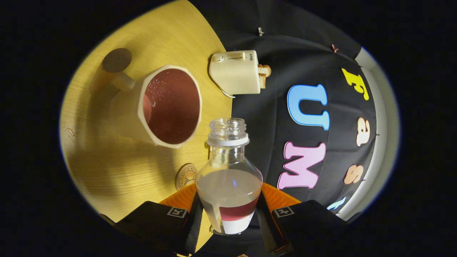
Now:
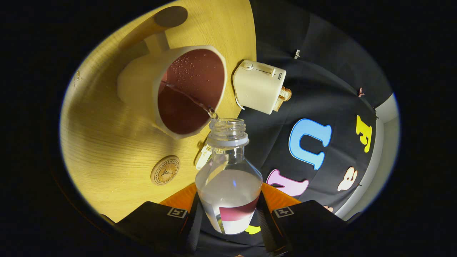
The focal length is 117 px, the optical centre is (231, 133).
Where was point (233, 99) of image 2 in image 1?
[220, 92]
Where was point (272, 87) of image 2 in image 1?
[249, 69]
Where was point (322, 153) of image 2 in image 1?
[325, 112]
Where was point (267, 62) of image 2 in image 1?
[236, 47]
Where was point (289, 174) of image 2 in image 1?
[303, 142]
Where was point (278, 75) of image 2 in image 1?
[249, 56]
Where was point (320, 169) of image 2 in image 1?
[330, 128]
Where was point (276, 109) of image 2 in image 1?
[263, 86]
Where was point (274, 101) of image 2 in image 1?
[257, 81]
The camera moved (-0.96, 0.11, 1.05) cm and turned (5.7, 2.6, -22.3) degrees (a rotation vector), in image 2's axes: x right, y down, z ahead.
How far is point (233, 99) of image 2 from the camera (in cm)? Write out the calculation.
Match in image 1: (220, 92)
Lens distortion: too large to triangulate
Estimated depth ≈ 44.0 cm
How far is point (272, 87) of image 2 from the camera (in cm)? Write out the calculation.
Match in image 1: (249, 69)
Lens distortion: too large to triangulate
Estimated depth ≈ 29.8 cm
